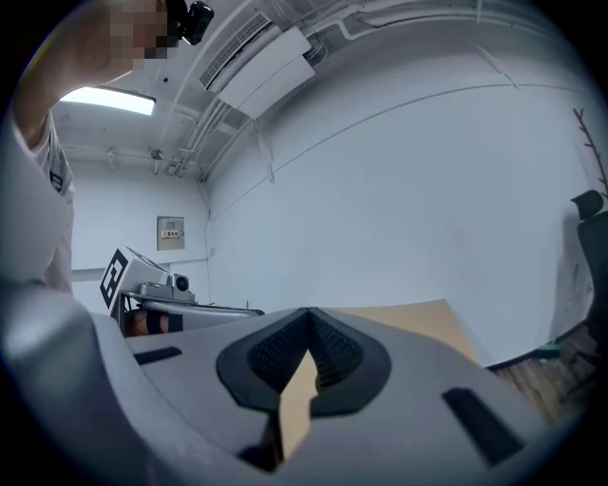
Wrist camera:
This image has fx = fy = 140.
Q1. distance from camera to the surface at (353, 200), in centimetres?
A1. The surface at (353, 200) sits about 83.8 cm away.

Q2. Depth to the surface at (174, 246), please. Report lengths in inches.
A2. Close to 61.1 in.

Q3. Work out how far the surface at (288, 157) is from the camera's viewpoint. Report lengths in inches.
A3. Estimated at 43.4 in.

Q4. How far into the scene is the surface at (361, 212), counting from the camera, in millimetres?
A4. Estimated at 817 mm.

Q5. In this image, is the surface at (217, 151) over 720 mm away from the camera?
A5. yes

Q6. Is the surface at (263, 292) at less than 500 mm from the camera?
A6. no

